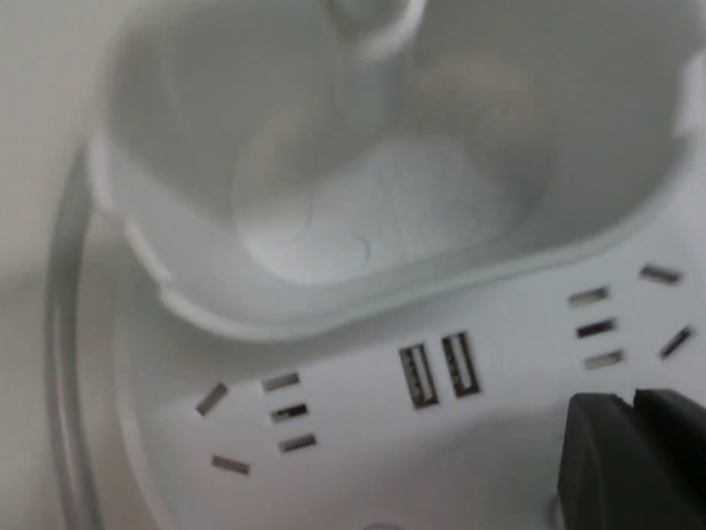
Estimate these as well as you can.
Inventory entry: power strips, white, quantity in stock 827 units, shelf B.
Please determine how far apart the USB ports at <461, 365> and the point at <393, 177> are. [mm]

About 39 millimeters apart.

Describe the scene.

A white rounded power strip with socket slots and a pair of USB ports fills much of the view. Above its face is an open, hollow white plastic part, and a black gripper tip shows at the lower right.

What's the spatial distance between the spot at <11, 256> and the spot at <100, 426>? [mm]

45 millimeters

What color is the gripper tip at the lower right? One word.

Black

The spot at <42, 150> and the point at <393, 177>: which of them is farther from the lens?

The farther one is the spot at <42, 150>.

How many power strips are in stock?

There are 827 units in stock.

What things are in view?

White power strip, open white housing, black gripper tip

